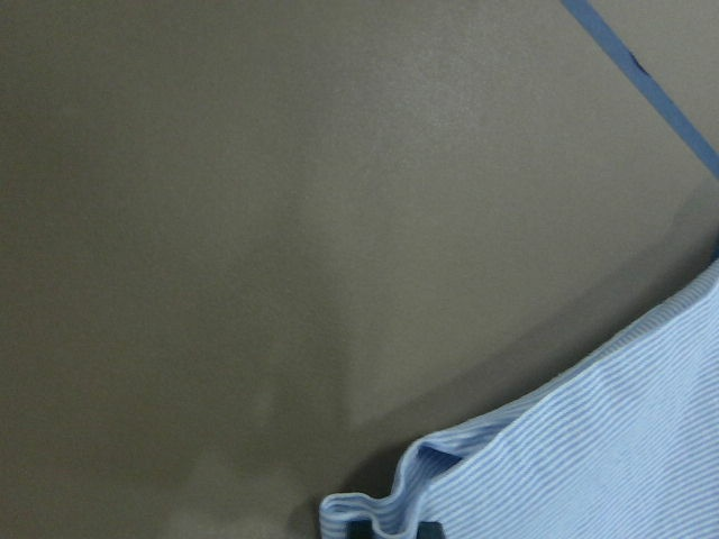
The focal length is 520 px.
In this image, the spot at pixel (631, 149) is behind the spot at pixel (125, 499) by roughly 85 millimetres.
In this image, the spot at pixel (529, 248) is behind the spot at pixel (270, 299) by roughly 43 millimetres.
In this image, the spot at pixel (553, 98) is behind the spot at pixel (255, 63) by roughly 52 millimetres.
